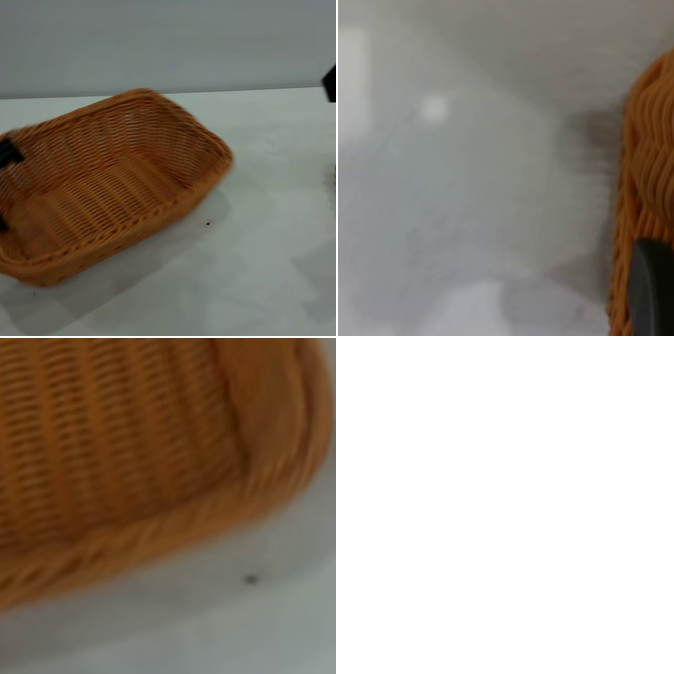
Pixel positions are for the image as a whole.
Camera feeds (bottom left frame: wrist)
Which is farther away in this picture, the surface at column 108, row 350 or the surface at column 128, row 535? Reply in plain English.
The surface at column 108, row 350 is further away.

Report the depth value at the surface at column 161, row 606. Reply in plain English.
Looks like 37.9 cm.

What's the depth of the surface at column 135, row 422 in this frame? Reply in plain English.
About 40.7 cm.

